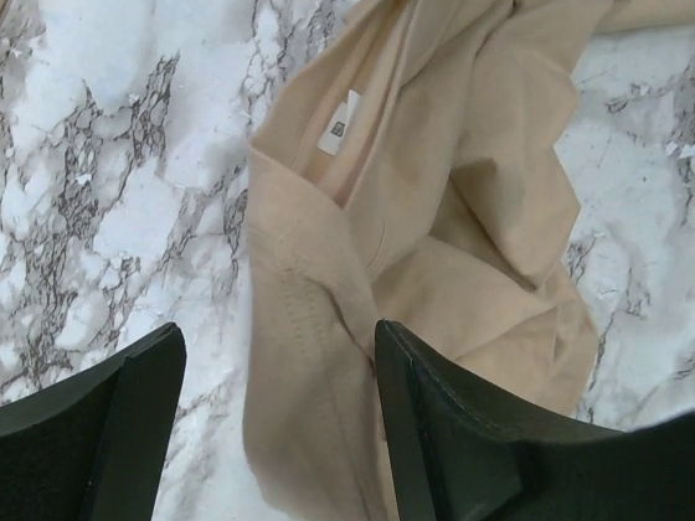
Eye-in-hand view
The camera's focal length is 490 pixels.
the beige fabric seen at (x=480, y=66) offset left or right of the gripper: 9 centimetres right
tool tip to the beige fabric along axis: 12 centimetres
